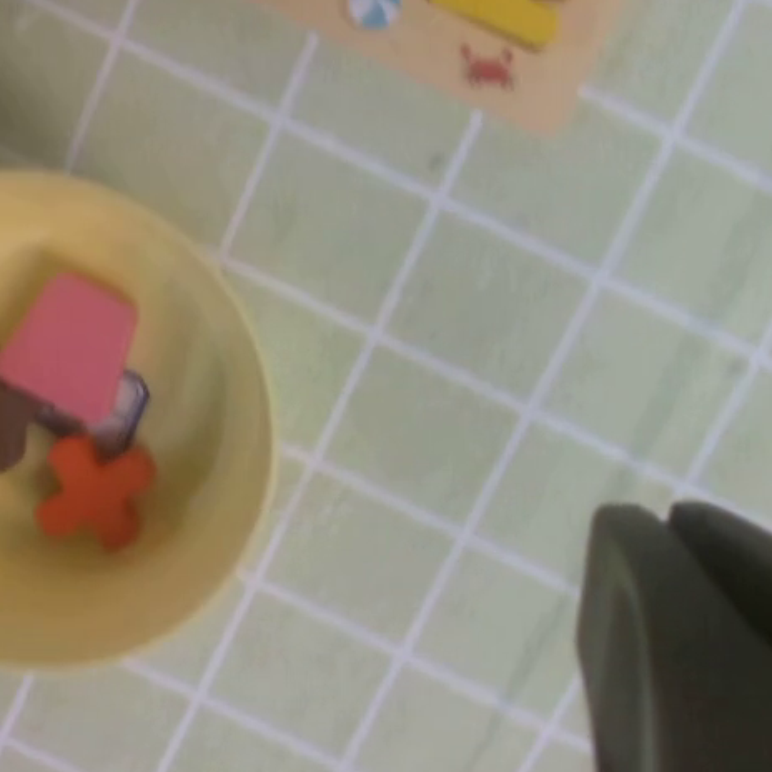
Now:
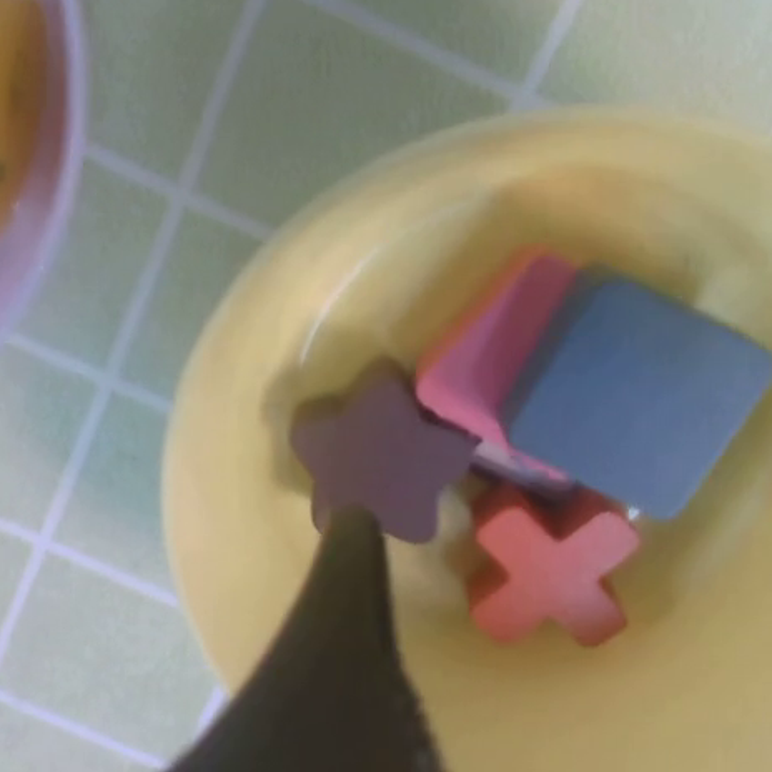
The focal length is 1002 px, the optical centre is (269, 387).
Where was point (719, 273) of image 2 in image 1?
[182, 287]
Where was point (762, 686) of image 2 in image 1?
[208, 552]
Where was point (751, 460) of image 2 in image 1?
[222, 412]
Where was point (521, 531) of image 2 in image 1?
[72, 461]
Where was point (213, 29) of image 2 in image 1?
out of view
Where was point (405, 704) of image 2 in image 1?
on the gripper
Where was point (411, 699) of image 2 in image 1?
on the gripper
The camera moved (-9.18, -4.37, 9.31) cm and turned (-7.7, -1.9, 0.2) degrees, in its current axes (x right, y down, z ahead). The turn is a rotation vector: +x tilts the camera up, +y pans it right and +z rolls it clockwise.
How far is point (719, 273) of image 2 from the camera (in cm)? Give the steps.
In image 1: (182, 287)
Lens distortion: small
With the camera's turn undone = (182, 287) rotated by (7.7, 1.9, -0.2) degrees = (213, 149)
Shift in x = 213 - 719 = -506 px
Pixels from centre = 213 - 269 = -56 px
Depth = (focal length · move right - pixels from centre · move ahead) / shift = (1002 · (-9.18) - (-56) · 9.31) / (-506) = (-9198.36 - (-521.36)) / (-506) = -8677 / (-506) = 17.1 cm
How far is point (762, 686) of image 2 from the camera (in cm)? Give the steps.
In image 1: (208, 552)
Lens distortion: small
With the camera's turn undone = (208, 552) rotated by (7.7, 1.9, -0.2) degrees = (242, 416)
Shift in x = 242 - 762 = -520 px
Pixels from centre = 242 - 269 = -27 px
Depth = (focal length · move right - pixels from centre · move ahead) / shift = (1002 · (-9.18) - (-27) · 9.31) / (-520) = (-9198.36 - (-251.37)) / (-520) = -8946.99 / (-520) = 17.2 cm
